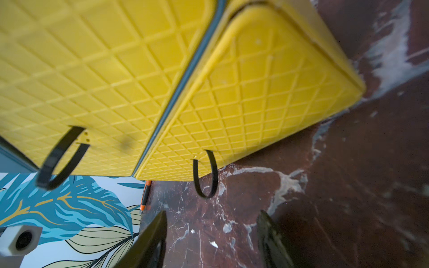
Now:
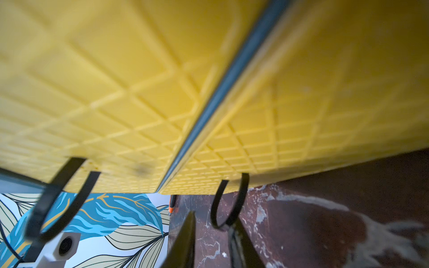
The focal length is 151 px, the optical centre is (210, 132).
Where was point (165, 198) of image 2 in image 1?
[136, 196]
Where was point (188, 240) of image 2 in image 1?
on the gripper
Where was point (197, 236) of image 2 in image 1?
[169, 224]
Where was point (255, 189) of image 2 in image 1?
[219, 170]
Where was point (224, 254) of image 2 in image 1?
[192, 231]
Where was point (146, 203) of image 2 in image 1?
[115, 204]
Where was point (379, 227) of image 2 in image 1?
[286, 177]
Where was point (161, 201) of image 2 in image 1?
[132, 200]
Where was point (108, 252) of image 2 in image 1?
[68, 257]
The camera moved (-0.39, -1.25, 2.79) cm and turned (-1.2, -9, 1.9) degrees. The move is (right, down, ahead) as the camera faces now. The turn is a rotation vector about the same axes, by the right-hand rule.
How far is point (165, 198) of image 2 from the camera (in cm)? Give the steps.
Same point in image 1: (136, 196)
Lens distortion: small
Without the rotation = (136, 196) rotated by (1.2, 9, -1.9) degrees = (166, 191)
Disparity in y = 191 - 198 = -7 px, too small to triangulate
Depth by eye ≈ 61.2 cm
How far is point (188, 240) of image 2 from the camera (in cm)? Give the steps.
Same point in image 1: it moves with the camera, so can't triangulate
Depth by eye ≈ 7.0 cm
